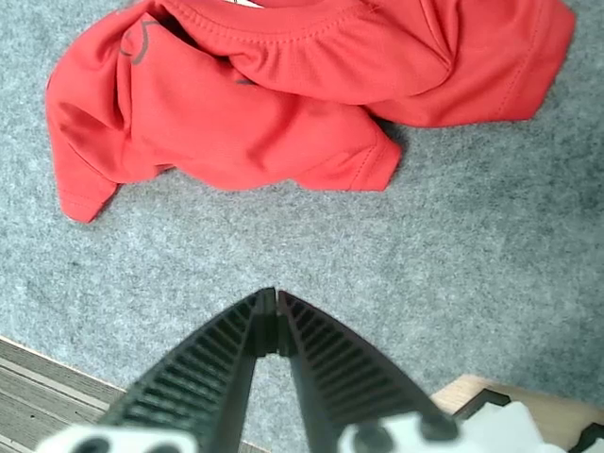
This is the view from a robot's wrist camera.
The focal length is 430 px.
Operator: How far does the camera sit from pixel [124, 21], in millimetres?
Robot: 210 millimetres.
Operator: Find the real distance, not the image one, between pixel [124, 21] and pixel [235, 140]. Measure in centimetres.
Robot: 7.8 centimetres.
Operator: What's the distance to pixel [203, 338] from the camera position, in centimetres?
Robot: 10.5 centimetres.
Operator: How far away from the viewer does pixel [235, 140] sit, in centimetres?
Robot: 21.6 centimetres.
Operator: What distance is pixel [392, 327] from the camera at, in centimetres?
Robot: 23.9 centimetres.
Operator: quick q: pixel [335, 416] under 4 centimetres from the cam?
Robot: No.
